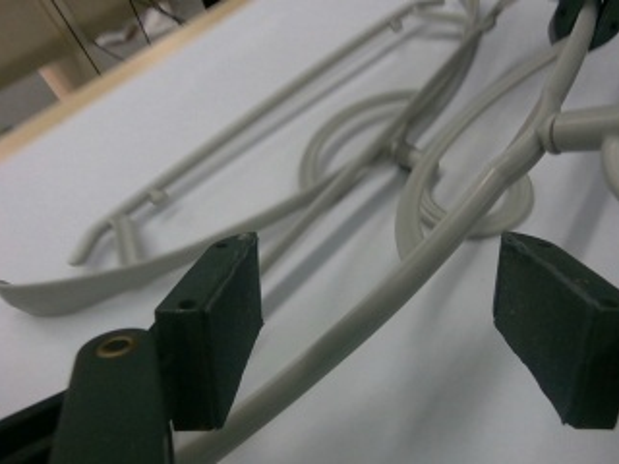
Ranking the point at (18,49) and the point at (291,337) by depth, the farther comes out as the point at (18,49).
Along the optical axis, the point at (118,105) is offset behind the point at (306,157) by 114 millimetres.
Measured in 3D, the distance from the point at (118,105) to the point at (132,290) is 221 millimetres.
The nearer to the camera, of the point at (176,343) and the point at (341,277), is the point at (176,343).
Looking through the camera, the point at (132,290) is about 235 millimetres away.
The actual distance between the point at (306,157) and the point at (176,343) is close to 209 millimetres.
